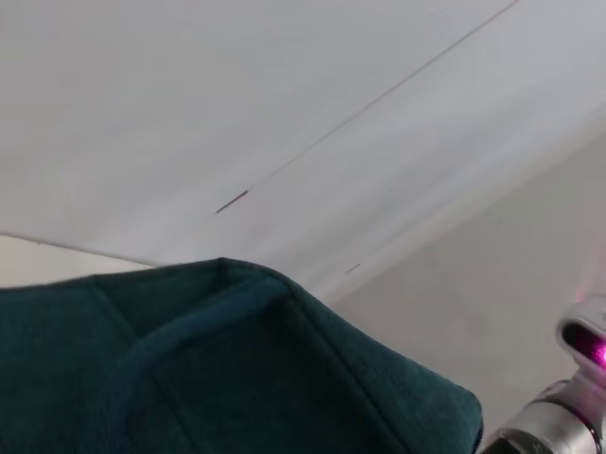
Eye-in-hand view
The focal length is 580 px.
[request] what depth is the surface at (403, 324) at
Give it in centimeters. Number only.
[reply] 160.3
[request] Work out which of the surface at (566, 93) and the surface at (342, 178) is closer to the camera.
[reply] surface at (342, 178)
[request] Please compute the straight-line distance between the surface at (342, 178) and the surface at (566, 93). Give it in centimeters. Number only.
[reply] 46.8
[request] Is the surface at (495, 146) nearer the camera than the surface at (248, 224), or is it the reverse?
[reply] surface at (248, 224)
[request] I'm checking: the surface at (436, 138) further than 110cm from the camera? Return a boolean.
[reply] False
